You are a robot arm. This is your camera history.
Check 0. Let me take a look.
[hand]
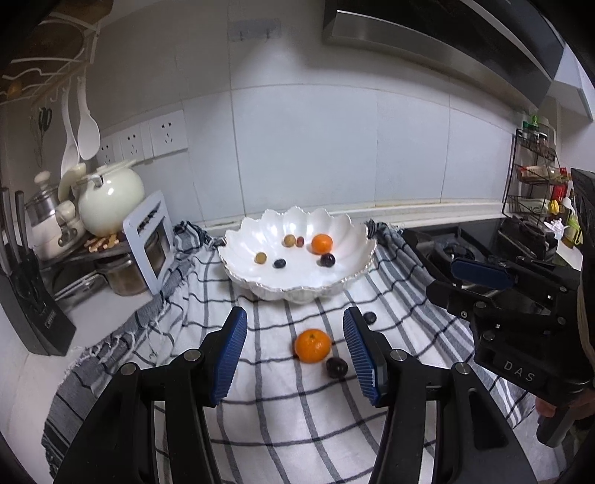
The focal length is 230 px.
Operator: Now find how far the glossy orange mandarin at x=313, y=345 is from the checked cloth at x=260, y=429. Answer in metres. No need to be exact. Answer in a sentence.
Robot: As the crow flies, the checked cloth at x=260, y=429 to the glossy orange mandarin at x=313, y=345 is 0.12 m.
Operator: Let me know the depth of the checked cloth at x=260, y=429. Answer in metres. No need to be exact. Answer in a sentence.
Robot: The z-distance from the camera to the checked cloth at x=260, y=429 is 0.20 m.
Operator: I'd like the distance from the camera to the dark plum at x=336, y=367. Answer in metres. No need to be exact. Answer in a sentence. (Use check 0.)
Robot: Measured from the camera, the dark plum at x=336, y=367 is 0.25 m away.
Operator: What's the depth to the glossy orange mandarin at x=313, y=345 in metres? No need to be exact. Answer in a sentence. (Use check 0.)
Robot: The depth of the glossy orange mandarin at x=313, y=345 is 0.27 m.
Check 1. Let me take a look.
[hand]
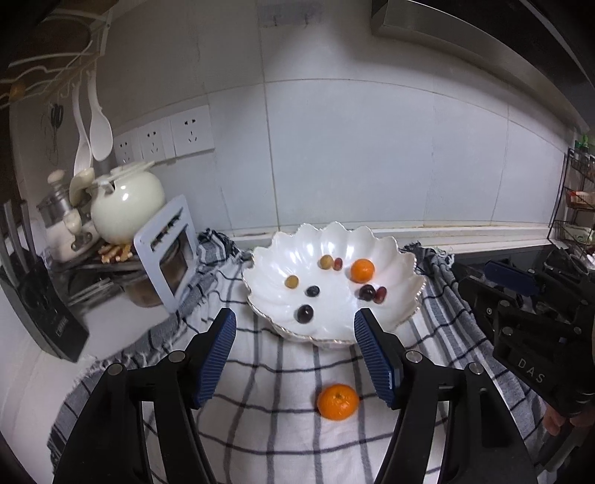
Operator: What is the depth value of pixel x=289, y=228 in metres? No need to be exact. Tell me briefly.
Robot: Pixel x=289, y=228 sits 0.50 m from the camera.
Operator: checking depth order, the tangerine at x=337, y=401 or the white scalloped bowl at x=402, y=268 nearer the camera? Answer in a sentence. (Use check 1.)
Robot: Looking at the tangerine at x=337, y=401 and the white scalloped bowl at x=402, y=268, the camera sits closer to the tangerine.
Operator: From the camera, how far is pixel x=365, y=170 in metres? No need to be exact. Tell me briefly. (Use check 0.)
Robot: The scene depth at pixel x=365, y=170 is 0.54 m.
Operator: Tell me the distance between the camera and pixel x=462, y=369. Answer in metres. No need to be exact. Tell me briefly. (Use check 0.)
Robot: From the lens, pixel x=462, y=369 is about 0.06 m away.
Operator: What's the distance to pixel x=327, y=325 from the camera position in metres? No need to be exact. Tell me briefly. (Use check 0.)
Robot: Pixel x=327, y=325 lies at roughly 0.33 m from the camera.
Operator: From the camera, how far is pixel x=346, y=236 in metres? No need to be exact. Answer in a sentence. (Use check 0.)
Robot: The estimated depth of pixel x=346, y=236 from the camera is 0.49 m.
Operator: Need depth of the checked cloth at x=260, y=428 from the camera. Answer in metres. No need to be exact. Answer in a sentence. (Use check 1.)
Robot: Seen from the camera, the checked cloth at x=260, y=428 lies at a depth of 0.21 m.
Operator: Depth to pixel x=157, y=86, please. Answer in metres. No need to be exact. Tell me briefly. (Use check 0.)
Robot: Measured from the camera, pixel x=157, y=86 is 0.33 m away.
